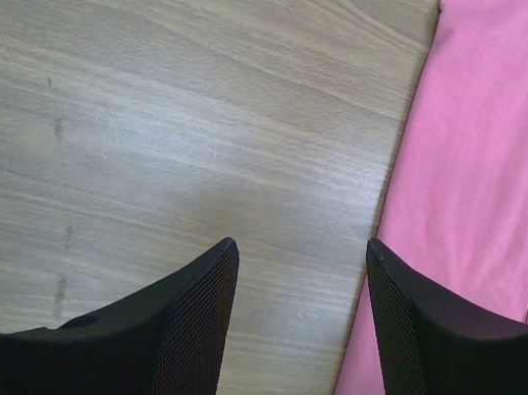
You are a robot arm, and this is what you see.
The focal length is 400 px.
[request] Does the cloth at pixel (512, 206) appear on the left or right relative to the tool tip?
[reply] Right.
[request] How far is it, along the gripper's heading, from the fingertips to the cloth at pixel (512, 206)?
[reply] 4.0 inches.
